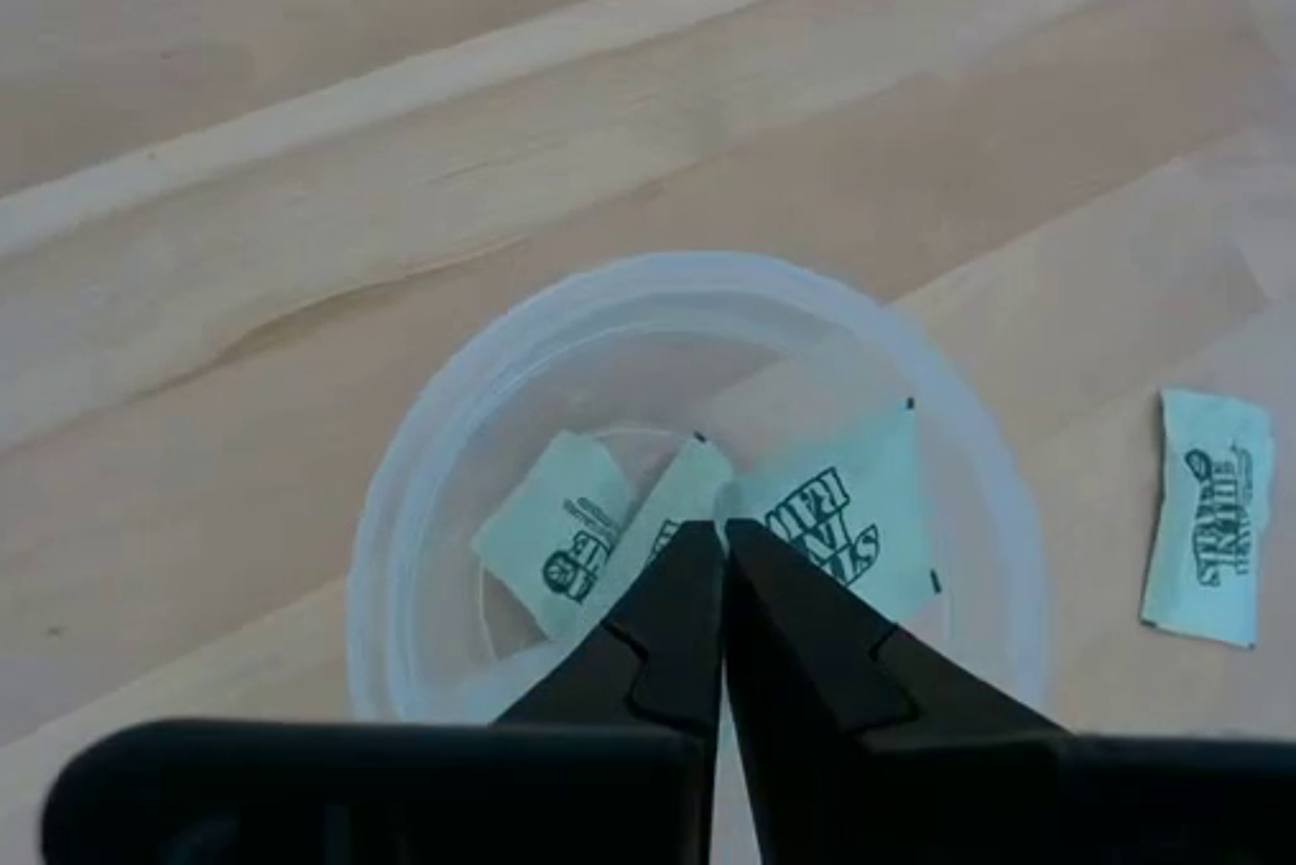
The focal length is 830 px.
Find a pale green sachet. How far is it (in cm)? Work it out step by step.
Pixel: (1218, 429)
Opposite edges: (1198, 634), (1222, 395)
Apparent size = sqrt((1222 - 1198)**2 + (634 - 395)**2) = 240 px
True size ~ 6.2 cm
Distance = focal length * true size / apparent size = 830 * 6.2 / 240 = 21.4 cm
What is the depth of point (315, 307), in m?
0.166
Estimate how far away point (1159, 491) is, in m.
0.206
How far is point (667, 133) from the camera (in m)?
0.190
